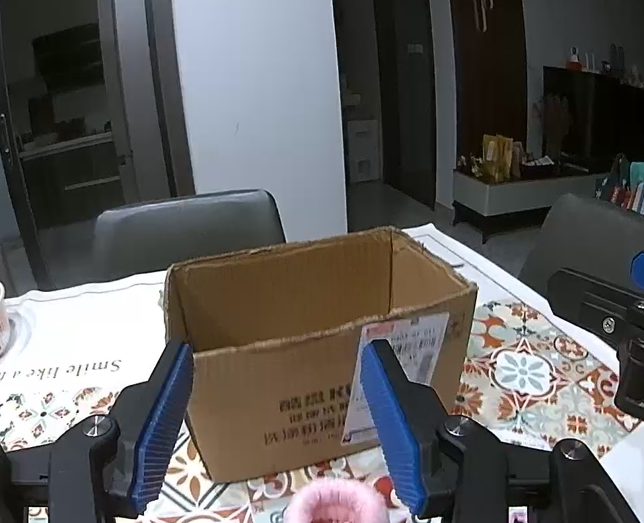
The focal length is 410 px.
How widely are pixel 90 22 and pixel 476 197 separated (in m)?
3.264

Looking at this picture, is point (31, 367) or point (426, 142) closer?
point (31, 367)

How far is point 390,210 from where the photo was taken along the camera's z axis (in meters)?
3.067

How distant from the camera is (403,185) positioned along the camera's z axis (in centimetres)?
347.6

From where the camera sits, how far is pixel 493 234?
2498 mm

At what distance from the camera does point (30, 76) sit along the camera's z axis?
2566mm

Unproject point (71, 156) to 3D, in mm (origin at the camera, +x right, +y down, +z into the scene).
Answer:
(-2044, -862, 2794)

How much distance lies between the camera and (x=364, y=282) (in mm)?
428

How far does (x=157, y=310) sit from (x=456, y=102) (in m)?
2.414

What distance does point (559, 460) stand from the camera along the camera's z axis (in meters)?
0.069

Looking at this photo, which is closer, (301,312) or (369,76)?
(301,312)

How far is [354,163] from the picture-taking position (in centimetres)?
362.2

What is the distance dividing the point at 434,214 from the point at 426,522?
284.5 centimetres

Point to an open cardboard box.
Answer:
(316, 325)

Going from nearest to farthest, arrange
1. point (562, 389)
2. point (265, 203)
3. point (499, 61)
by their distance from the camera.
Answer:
point (562, 389) → point (265, 203) → point (499, 61)

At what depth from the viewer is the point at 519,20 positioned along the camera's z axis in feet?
7.396

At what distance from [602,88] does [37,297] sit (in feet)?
12.064

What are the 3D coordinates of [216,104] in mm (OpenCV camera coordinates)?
(-362, -556, 1322)
